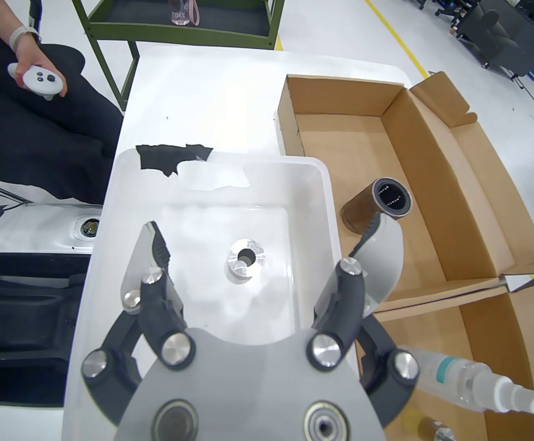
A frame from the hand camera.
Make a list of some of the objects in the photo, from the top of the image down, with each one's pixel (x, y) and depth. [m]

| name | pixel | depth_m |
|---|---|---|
| green metal cart | [250, 24] | 0.778 |
| black tape | [165, 158] | 0.185 |
| brown cylindrical can | [388, 196] | 0.241 |
| white plastic bin | [284, 204] | 0.274 |
| cardboard box | [468, 225] | 0.241 |
| silver metal cylinder | [246, 258] | 0.207 |

